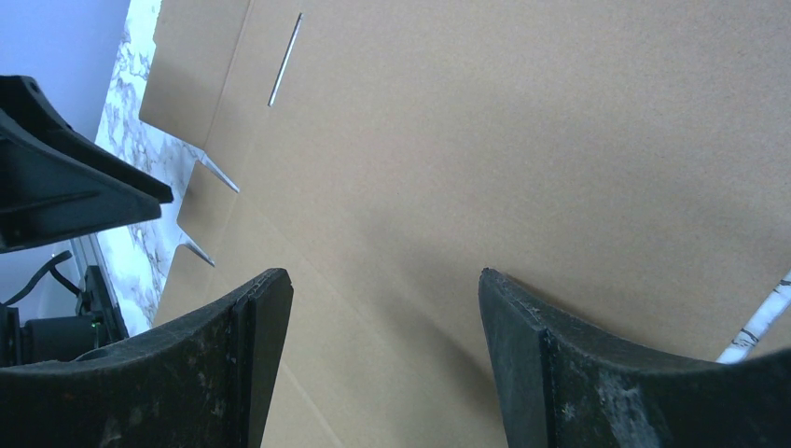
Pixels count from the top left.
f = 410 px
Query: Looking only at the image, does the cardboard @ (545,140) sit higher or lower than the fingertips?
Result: higher
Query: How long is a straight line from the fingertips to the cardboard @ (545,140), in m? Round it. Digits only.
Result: 0.08
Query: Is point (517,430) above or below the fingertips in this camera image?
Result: below
